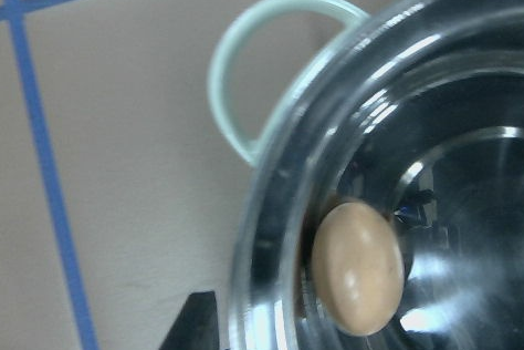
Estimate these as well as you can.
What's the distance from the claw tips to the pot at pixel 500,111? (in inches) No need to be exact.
6 in

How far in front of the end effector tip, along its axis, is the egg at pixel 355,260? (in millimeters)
68 mm

